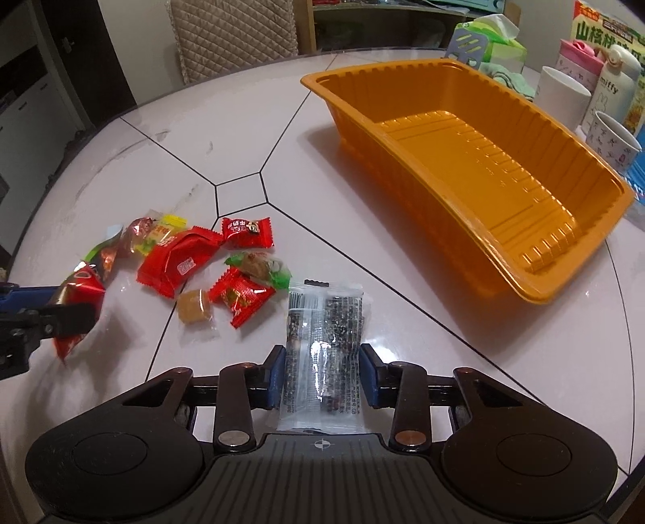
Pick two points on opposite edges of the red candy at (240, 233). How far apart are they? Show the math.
Real size ≈ 3.7 cm
Opposite edges: (222, 233), (272, 233)
Apparent size = 272 − 222 = 50 px
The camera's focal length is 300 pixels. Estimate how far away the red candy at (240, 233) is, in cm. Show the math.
Depth = focal length × real size / apparent size = 300 × 3.7 / 50 = 22.2 cm
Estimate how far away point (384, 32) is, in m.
1.02
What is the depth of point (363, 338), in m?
0.18
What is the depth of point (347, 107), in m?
0.20
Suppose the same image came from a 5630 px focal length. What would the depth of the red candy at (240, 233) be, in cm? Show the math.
Depth = focal length × real size / apparent size = 5630 × 3.7 / 50 = 416.6 cm
